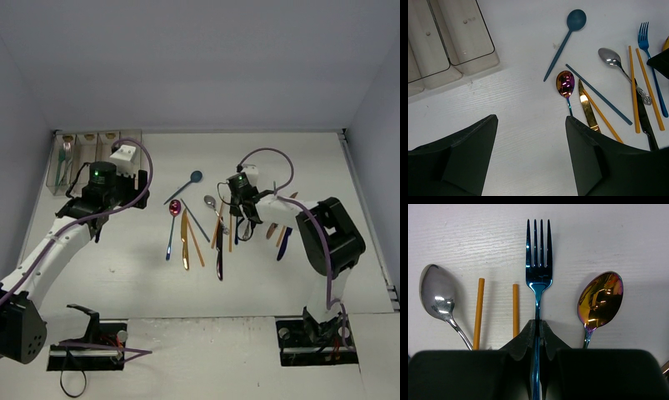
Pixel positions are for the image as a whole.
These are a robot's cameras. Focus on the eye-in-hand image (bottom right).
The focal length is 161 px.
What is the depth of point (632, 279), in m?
0.139
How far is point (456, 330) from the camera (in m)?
0.151
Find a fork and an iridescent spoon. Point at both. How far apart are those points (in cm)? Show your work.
Fork: pixel (539, 275), depth ~ 13.9 cm
Iridescent spoon: pixel (599, 300), depth ~ 12.4 cm
Gap across the image ~ 5.2 cm
Depth gap = 13.9 - 12.4 = 1.5 cm
Distance = sqrt(gap across the image**2 + depth gap**2) = sqrt(5.2**2 + 1.5**2) = 5.4 cm
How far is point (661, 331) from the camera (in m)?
0.144
